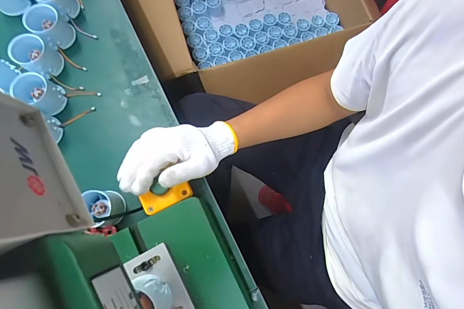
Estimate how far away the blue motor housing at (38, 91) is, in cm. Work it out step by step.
Endpoints: (14, 79), (65, 106)
Real size ≈ 9.2 cm
Size in the image = √((65 - 14)² + (106 - 79)²) = 58 px
Focal length ≈ 290 px
Distance from the camera = focal length · real size / size in the image = 290 · 9.2 / 58 = 46.0 cm
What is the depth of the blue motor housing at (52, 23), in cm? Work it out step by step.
Endpoints: (24, 12), (76, 40)
Real size ≈ 9.8 cm
Size in the image = √((76 - 24)² + (40 - 12)²) = 59 px
Distance from the camera = focal length · real size / size in the image = 290 · 9.8 / 59 = 48.2 cm
